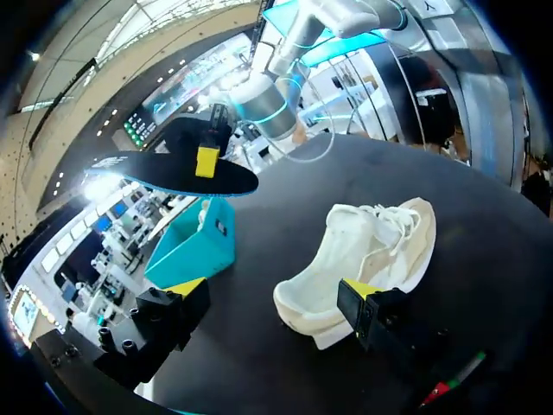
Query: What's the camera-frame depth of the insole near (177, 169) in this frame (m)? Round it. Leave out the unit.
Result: 0.19
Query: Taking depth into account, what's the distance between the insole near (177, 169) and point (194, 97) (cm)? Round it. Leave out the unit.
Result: 662
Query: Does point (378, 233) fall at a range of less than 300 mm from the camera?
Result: Yes
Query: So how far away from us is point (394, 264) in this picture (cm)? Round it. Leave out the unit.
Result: 18
